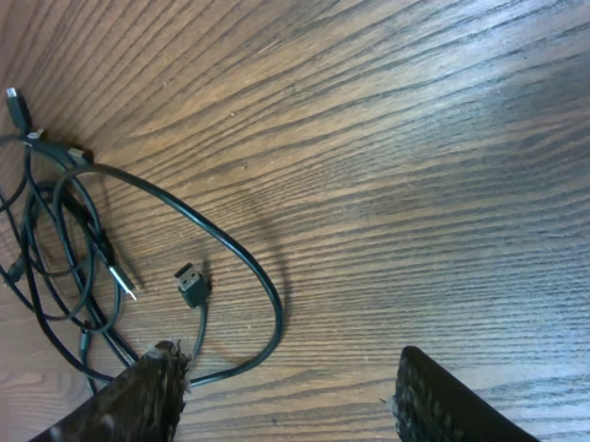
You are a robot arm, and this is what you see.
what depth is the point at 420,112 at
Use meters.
0.153
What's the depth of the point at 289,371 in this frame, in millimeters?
236
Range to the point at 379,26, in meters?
0.151
